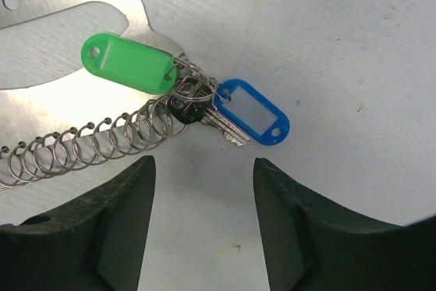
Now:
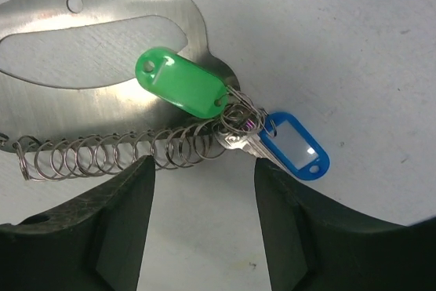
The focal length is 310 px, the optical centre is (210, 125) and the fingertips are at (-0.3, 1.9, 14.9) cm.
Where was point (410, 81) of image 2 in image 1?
[347, 30]
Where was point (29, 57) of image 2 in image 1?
out of view
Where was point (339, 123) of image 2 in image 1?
[290, 82]
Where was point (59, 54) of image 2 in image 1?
[3, 55]
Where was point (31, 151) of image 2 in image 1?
out of view
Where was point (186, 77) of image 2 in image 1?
[132, 57]
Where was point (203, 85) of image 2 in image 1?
[151, 62]
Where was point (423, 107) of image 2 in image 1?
[364, 54]
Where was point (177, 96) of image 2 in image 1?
[127, 77]
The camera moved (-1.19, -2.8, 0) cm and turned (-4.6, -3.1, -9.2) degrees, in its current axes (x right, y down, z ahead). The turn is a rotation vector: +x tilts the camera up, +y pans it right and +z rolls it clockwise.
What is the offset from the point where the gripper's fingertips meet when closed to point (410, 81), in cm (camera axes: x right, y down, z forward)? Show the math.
In image 1: (347, 30)
Lens distortion: small
With the camera's turn undone = (347, 30) rotated by (4.6, 3.1, 9.2) degrees = (388, 25)
Parallax in y = 25 - 81 = -56 px
Pixels from centre = 25 - 125 = -100 px
Depth = (focal length · move down - pixels from centre · move ahead) / parallax = (310 · (-2.8) - (-100) · 0) / (-56) = (-868 - 0) / (-56) = -868 / (-56) = 15.5 cm
Right of the camera ≈ 10.2 cm
Down from the camera ≈ -2.2 cm
From the fingertips = (right, down, depth) - fingertips = (10.2, -2.2, 15.5) - (-0.3, 1.9, 14.9) = (10.5, -4.1, 0.6) cm
Between the fingers? no
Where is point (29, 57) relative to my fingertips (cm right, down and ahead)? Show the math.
In image 1: out of view, so can't triangulate
Depth ≈ 16.0 cm
Right of the camera ≈ -9.5 cm
Down from the camera ≈ -3.5 cm
From the fingertips = (right, down, depth) - fingertips = (-9.5, -3.5, 16.0) - (-0.3, 1.9, 14.9) = (-9.2, -5.4, 1.1) cm
Between the fingers? no
